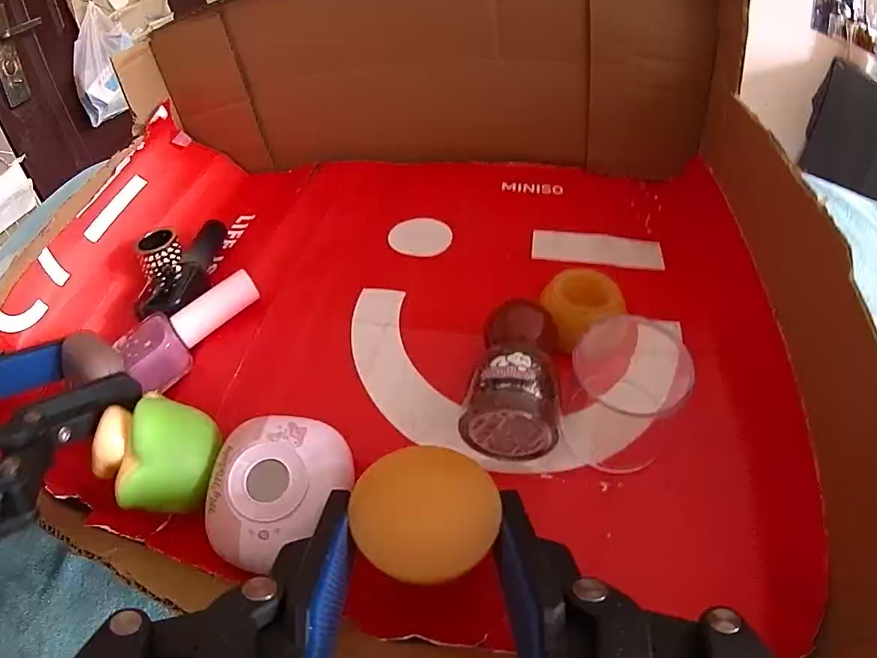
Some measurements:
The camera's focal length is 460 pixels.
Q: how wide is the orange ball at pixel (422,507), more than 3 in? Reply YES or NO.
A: NO
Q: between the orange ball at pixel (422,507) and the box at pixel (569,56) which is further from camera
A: The box
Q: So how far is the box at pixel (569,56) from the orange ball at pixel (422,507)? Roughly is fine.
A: Roughly 23 cm
